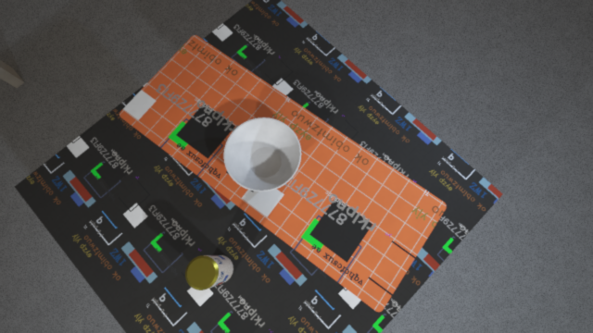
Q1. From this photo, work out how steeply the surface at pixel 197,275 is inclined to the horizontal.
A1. 0 degrees

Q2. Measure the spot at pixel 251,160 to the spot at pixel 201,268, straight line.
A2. 26cm

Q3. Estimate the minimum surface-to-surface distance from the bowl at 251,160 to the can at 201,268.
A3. 13cm

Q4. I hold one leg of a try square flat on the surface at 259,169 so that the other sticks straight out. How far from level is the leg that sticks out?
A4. 89 degrees

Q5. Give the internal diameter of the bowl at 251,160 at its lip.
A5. 15cm

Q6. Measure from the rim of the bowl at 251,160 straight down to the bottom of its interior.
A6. 6cm

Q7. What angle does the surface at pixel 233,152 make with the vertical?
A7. 31 degrees

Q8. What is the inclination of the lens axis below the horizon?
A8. 75 degrees

